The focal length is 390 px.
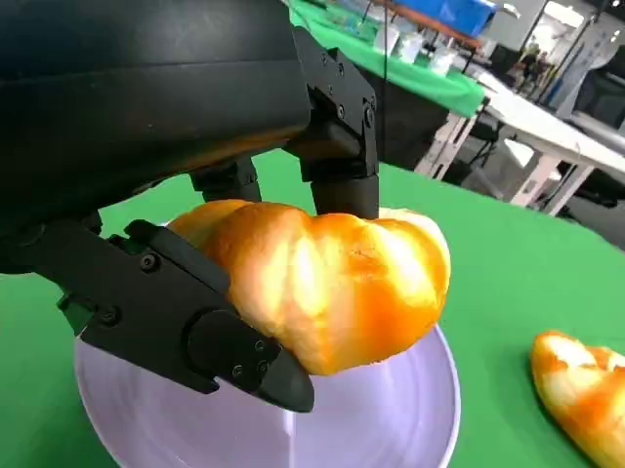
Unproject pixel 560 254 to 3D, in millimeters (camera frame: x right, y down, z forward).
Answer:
(305, 25, 480)

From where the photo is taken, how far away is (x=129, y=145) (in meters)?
0.060

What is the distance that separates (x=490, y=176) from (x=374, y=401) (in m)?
2.356

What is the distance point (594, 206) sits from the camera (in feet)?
8.936

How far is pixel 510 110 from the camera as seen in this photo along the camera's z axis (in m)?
1.145

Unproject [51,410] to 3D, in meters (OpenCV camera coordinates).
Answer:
(-0.111, 0.073, 0.158)

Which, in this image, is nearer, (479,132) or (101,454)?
(101,454)

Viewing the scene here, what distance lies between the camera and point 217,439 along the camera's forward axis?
0.166 metres

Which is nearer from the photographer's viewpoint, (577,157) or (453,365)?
(453,365)

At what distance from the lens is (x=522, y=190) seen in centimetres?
120.9

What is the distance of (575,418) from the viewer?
22.8cm

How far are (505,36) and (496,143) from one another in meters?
1.439

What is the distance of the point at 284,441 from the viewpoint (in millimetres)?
176

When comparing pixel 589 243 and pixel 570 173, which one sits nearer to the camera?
pixel 589 243

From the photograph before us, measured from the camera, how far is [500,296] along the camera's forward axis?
352mm

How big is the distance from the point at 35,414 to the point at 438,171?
1.019m

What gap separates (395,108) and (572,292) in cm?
64.0

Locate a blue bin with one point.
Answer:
[443,11]
